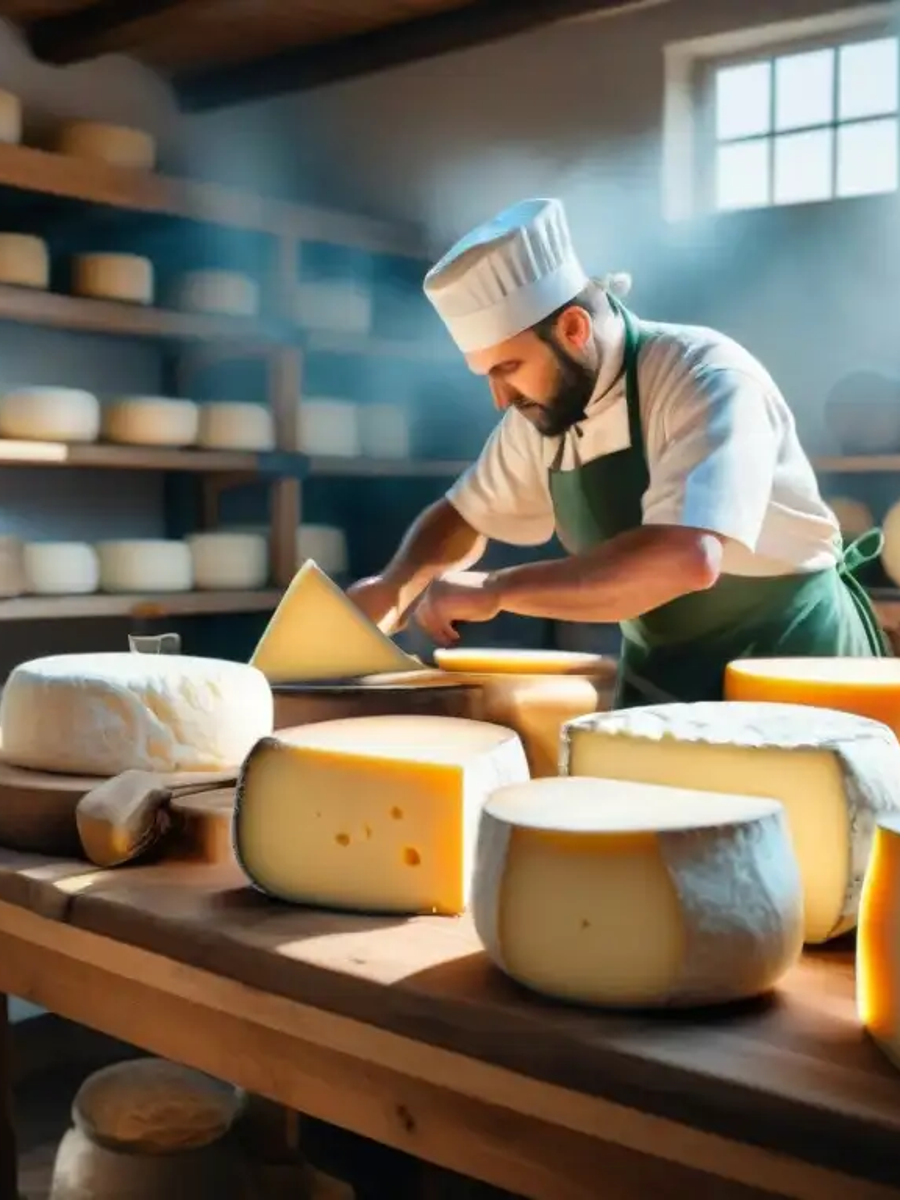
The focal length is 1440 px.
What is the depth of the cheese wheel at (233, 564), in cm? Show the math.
Endpoints: (191, 560), (268, 560)
Physical size: about 22.9 cm
Apparent size = 268 - 191 = 77 px
Distance from the camera = focal length * physical size / apparent size = 1440 * 22.9 / 77 = 428.3 cm
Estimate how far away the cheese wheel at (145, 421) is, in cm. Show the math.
Endpoints: (103, 417), (199, 423)
Physical size: about 27.4 cm
Apparent size = sqrt((199 - 103)^2 + (423 - 417)^2) = 96 px
Distance from the camera = focal length * physical size / apparent size = 1440 * 27.4 / 96 = 411.0 cm
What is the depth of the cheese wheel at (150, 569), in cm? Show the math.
Endpoints: (98, 565), (192, 565)
Physical size: about 26.7 cm
Apparent size = 192 - 98 = 94 px
Distance from the camera = focal length * physical size / apparent size = 1440 * 26.7 / 94 = 409.0 cm
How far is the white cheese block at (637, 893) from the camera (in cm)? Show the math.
Endpoints: (472, 893), (802, 893)
Physical size: about 22.7 cm
Apparent size = 802 - 472 = 330 px
Distance from the camera = focal length * physical size / apparent size = 1440 * 22.7 / 330 = 99.1 cm
